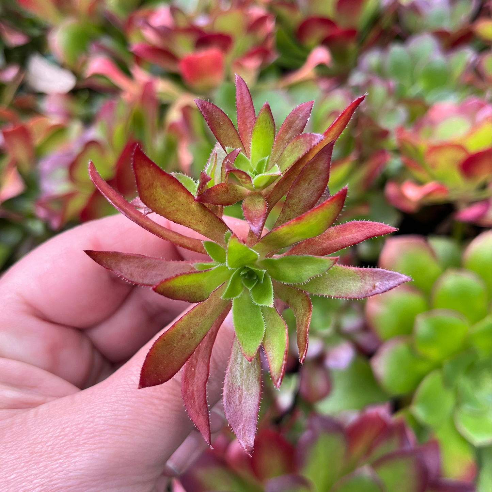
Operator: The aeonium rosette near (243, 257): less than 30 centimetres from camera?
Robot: Yes
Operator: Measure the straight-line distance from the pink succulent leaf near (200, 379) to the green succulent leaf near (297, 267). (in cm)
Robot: 3.7 centimetres
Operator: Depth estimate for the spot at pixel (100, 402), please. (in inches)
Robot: 6.9 inches
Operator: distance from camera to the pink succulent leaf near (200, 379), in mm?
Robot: 158 millimetres
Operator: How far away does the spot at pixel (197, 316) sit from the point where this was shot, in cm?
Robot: 15.4 centimetres
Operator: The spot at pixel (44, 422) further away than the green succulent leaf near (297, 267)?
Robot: Yes
